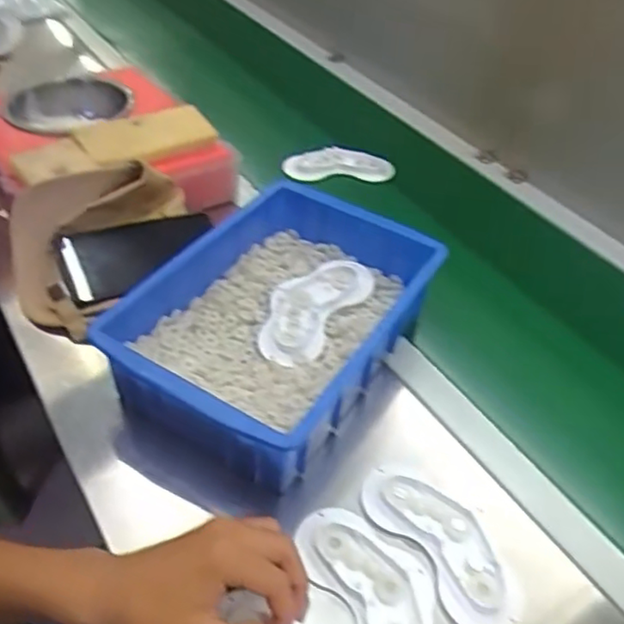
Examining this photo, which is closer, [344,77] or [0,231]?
[0,231]

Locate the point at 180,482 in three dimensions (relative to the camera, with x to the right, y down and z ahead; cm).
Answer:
(-11.3, 14.7, 54.7)

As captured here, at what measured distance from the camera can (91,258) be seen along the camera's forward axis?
70.1cm

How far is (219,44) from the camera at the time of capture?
1330mm

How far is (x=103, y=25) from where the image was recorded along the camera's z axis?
156.8 cm

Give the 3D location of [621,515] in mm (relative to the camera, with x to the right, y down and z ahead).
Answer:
(307, 201, 630)

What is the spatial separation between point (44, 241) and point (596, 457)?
2.046 feet

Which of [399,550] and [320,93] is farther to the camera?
[320,93]

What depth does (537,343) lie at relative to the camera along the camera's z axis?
2.304ft

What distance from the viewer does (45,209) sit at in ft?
2.270

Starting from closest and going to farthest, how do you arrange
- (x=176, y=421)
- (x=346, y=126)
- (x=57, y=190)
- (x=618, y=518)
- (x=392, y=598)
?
1. (x=392, y=598)
2. (x=176, y=421)
3. (x=618, y=518)
4. (x=57, y=190)
5. (x=346, y=126)

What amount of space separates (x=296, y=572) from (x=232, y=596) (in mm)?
52

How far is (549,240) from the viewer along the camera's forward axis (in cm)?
84.2

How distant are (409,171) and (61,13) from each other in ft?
2.976

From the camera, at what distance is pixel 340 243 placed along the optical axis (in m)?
0.714

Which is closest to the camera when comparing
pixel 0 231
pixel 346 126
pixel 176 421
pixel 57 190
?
pixel 176 421

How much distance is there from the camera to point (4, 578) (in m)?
0.409

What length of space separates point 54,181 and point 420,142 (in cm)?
56.7

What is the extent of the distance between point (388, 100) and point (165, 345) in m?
0.725

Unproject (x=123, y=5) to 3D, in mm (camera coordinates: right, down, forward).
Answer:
(-458, -744, 1545)

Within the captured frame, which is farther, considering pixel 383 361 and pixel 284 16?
pixel 284 16

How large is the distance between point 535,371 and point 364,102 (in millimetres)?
641

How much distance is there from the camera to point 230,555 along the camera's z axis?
400mm
